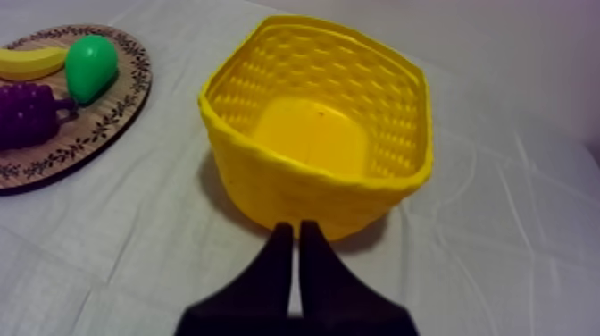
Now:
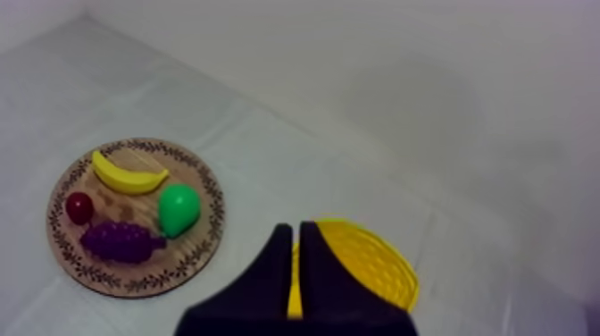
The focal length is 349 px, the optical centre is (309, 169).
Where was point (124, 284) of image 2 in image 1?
[23, 170]
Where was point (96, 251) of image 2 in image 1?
out of view
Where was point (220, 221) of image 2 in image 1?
[146, 73]
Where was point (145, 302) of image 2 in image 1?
[54, 187]
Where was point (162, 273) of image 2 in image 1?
[74, 143]
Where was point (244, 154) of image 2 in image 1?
[166, 20]
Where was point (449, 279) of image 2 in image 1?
[444, 110]
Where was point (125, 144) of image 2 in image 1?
[28, 38]
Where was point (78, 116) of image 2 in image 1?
out of view
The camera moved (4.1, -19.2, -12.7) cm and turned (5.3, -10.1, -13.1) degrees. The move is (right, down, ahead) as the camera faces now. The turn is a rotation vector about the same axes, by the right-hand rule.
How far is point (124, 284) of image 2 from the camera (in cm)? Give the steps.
Match in image 1: (23, 170)
Lens distortion: too large to triangulate
Depth ~ 42.0 cm
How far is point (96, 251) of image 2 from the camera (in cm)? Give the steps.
Match in image 1: out of view, so can't triangulate
Depth ~ 41.5 cm
